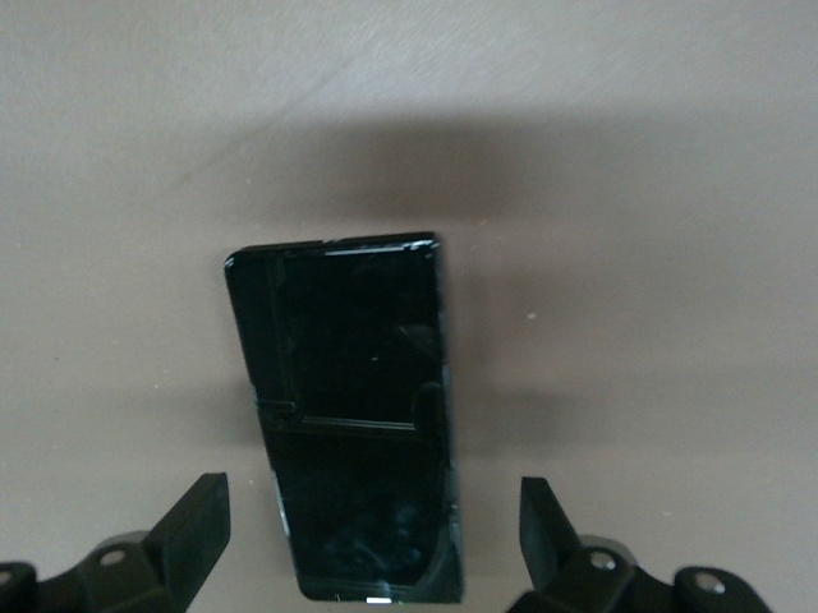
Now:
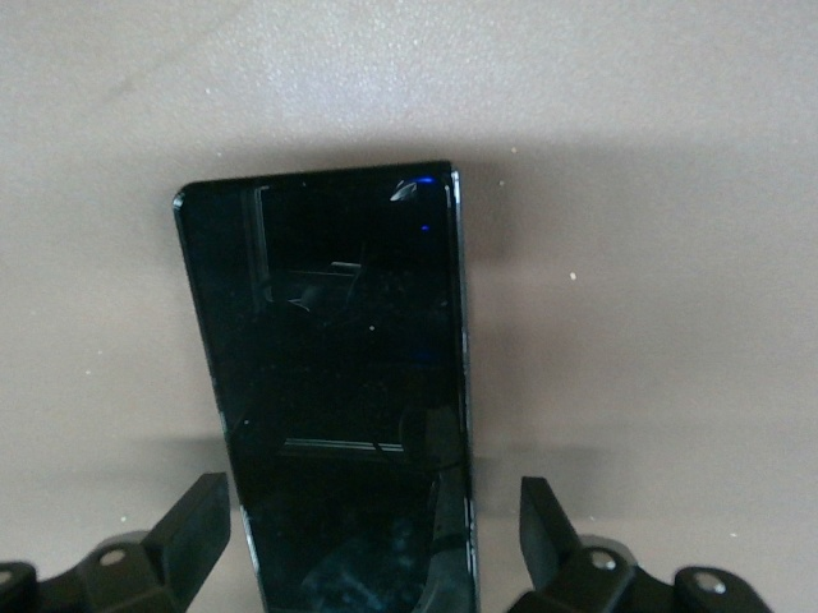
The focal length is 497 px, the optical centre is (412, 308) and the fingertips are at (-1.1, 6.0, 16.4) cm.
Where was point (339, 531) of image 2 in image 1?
[351, 509]
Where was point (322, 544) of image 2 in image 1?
[339, 518]
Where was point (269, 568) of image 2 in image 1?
[297, 535]
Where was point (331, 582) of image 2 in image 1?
[346, 548]
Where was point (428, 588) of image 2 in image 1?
[436, 557]
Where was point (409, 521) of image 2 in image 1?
[409, 501]
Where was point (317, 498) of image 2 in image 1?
[336, 479]
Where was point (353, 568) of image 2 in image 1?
[363, 537]
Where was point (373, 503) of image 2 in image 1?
[380, 484]
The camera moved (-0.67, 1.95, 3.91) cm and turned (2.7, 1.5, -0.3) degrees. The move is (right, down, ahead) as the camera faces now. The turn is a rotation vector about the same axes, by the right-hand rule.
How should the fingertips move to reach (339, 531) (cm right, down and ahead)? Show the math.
In image 1: (351, 509)
Lens distortion: small
Corrected for the turn = (351, 509) rotated by (-2.7, -1.5, 0.3) degrees = (335, 537)
Parallax in y = 537 - 531 = 6 px, too small to triangulate
Depth by eye ≈ 15.1 cm
Right of the camera = (x - centre x) * depth / focal length = (339 - 412) * 15.1 / 497 = -2.2 cm
Down from the camera = (y - centre y) * depth / focal length = (531 - 308) * 15.1 / 497 = 6.8 cm
From the fingertips = (right, down, depth) - fingertips = (-2.2, 6.8, 15.1) - (-1.1, 6.0, 16.4) = (-1.1, 0.8, -1.3) cm
Between the fingers? yes
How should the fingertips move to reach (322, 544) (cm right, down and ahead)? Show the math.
In image 1: (339, 518)
Lens distortion: small
Corrected for the turn = (339, 518) rotated by (-2.7, -1.5, 0.3) degrees = (323, 547)
Parallax in y = 547 - 544 = 3 px, too small to triangulate
Depth by eye ≈ 15.3 cm
Right of the camera = (x - centre x) * depth / focal length = (322 - 412) * 15.3 / 497 = -2.8 cm
Down from the camera = (y - centre y) * depth / focal length = (544 - 308) * 15.3 / 497 = 7.3 cm
From the fingertips = (right, down, depth) - fingertips = (-2.8, 7.3, 15.3) - (-1.1, 6.0, 16.4) = (-1.7, 1.3, -1.1) cm
Between the fingers? maybe
